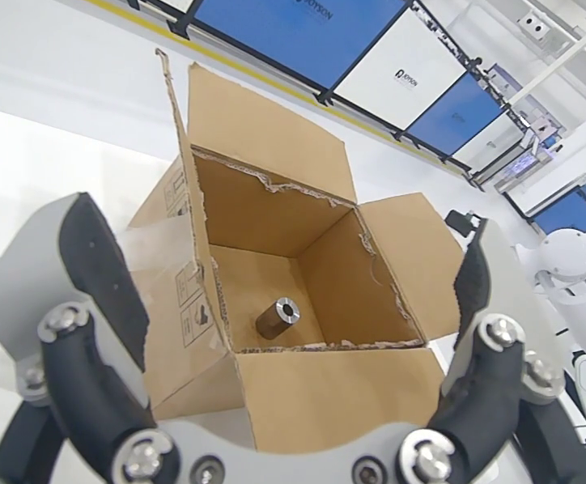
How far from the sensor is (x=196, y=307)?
13.44 inches

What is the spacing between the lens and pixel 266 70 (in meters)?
2.89

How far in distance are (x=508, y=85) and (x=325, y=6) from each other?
4.12 m

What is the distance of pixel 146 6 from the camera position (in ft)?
7.35

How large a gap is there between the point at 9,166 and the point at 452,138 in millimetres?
4912

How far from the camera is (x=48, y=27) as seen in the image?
5.165 ft

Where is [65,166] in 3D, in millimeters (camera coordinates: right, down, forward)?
(-300, -99, 489)

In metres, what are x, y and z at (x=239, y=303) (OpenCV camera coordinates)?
(-0.075, 0.087, 0.553)

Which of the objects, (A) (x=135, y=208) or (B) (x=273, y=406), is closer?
(B) (x=273, y=406)

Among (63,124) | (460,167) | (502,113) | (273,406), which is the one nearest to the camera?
(273,406)

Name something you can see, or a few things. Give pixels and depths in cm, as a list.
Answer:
- box floor (260, 277): 61.1 cm

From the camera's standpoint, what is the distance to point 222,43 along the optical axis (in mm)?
2645

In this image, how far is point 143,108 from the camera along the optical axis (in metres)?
1.71

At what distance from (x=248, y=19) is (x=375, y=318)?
2.54 meters

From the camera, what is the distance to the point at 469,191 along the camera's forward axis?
4.90m

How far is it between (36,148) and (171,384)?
355mm

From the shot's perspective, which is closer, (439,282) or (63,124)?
(439,282)

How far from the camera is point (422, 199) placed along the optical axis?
0.62 m
